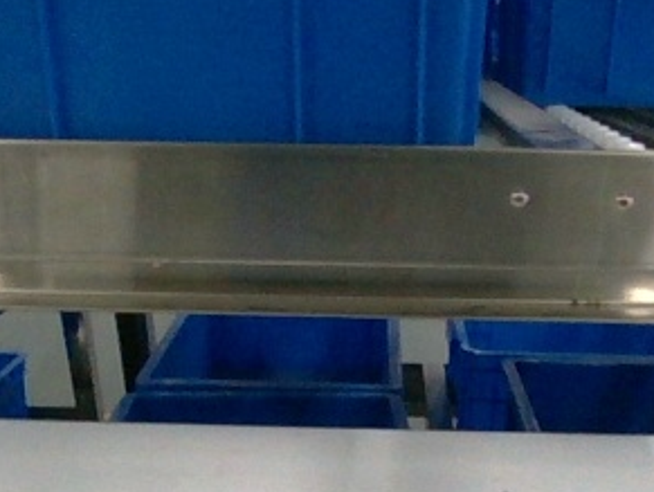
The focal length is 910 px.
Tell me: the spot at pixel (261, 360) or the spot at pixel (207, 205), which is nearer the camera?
spot at pixel (207, 205)
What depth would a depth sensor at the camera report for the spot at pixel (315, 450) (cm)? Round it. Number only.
56
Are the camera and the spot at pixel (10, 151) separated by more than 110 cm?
No.
